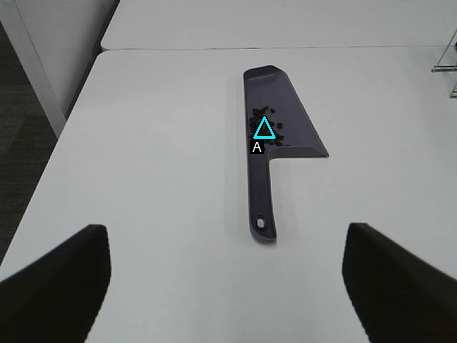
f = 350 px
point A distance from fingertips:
43 cm.
